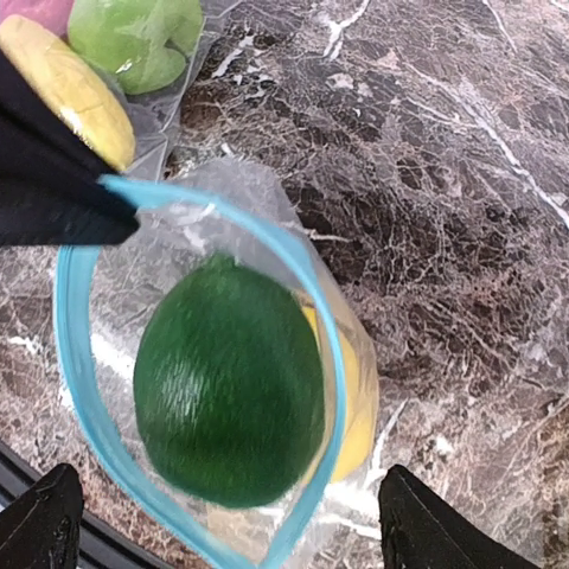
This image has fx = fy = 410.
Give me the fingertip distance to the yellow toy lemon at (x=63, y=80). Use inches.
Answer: About 7.8 inches
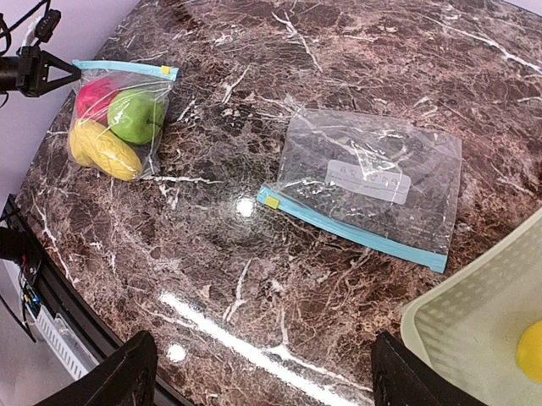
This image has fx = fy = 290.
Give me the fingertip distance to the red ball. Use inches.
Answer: About 15.8 inches
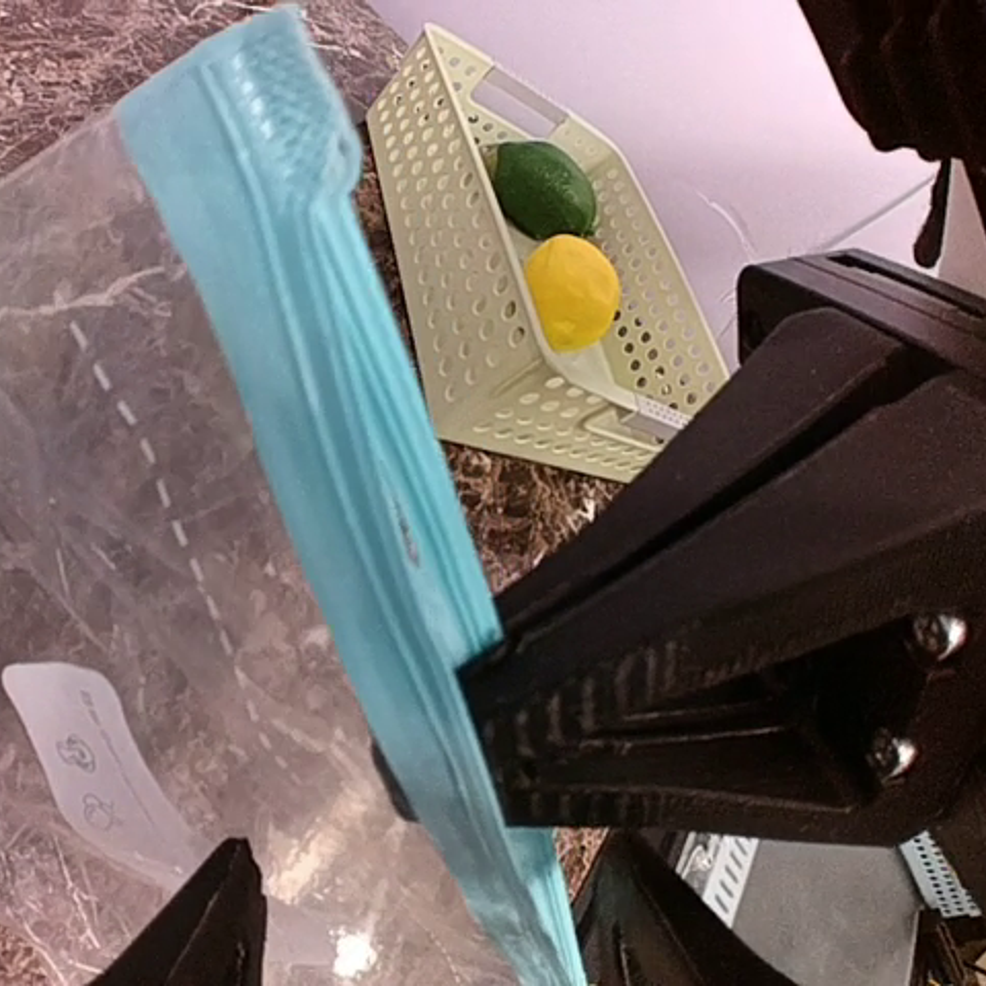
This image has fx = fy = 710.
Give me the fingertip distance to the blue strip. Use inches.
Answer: About 3.7 inches
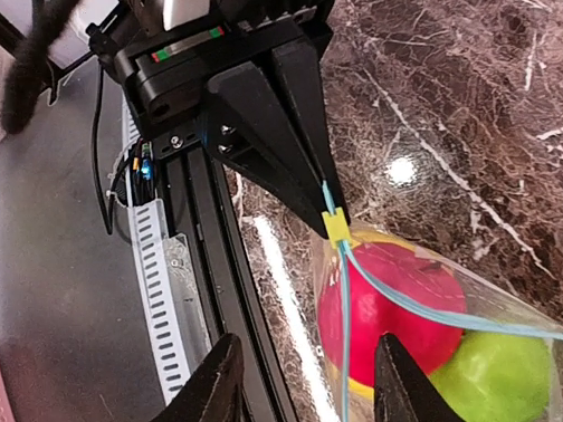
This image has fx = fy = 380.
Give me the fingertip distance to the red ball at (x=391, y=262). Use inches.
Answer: About 4.0 inches
